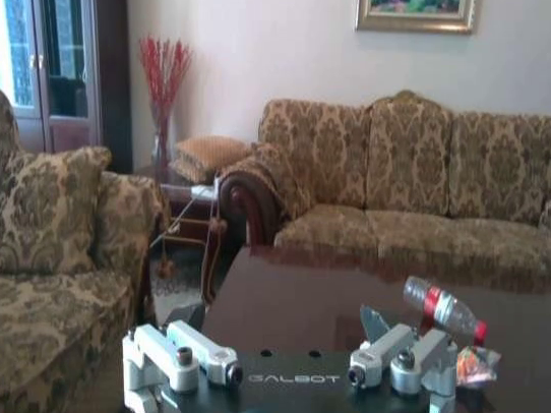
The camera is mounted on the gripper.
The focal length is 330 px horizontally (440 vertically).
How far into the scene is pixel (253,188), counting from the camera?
1.71 m
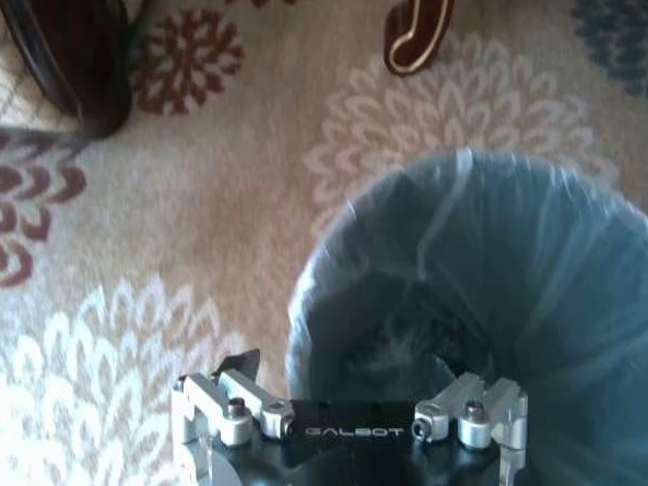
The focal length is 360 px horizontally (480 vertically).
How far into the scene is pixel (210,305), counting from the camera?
0.49 m
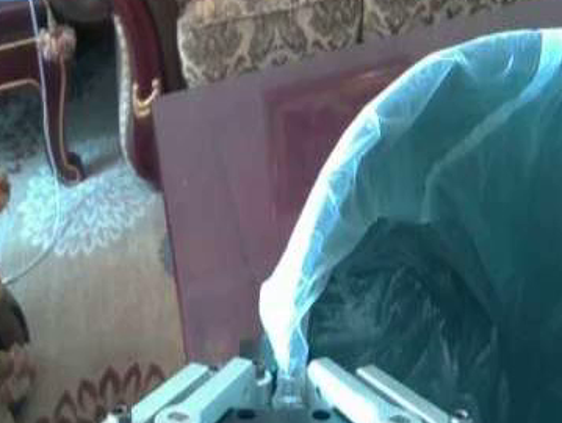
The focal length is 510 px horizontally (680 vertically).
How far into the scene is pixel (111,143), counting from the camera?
1.56 m
